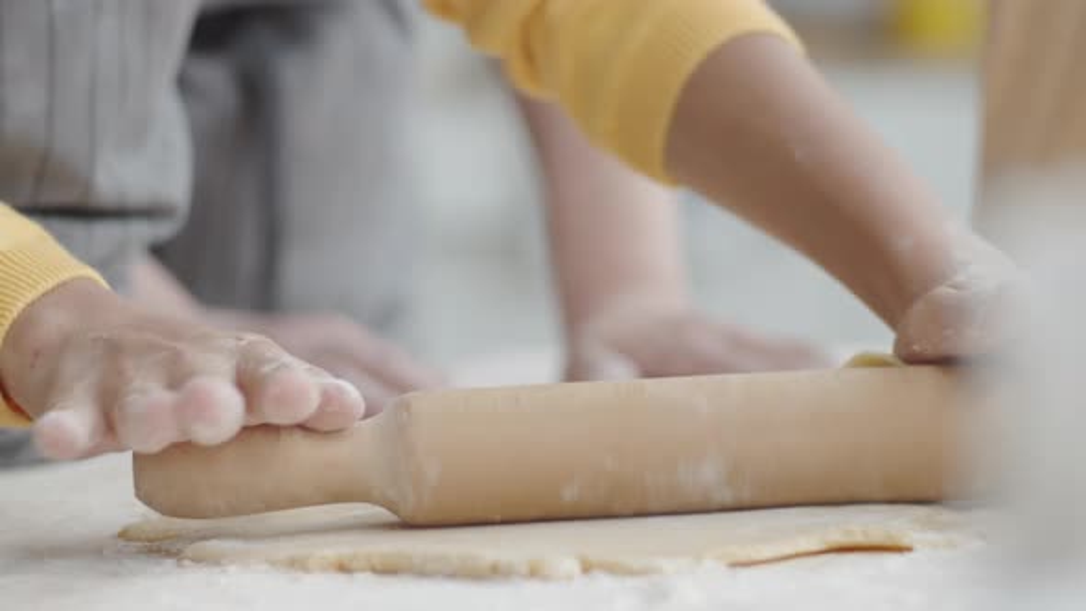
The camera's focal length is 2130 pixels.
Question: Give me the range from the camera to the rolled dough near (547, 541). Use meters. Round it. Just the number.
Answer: 0.77

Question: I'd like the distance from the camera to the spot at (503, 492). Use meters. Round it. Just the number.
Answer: 0.80

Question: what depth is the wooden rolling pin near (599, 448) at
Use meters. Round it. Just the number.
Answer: 0.80

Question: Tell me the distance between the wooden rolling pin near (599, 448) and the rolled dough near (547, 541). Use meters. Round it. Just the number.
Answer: 0.04

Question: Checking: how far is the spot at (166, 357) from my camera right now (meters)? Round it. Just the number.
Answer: 0.79

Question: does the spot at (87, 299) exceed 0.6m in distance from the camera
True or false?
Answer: true

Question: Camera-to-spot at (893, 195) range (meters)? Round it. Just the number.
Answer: 0.88

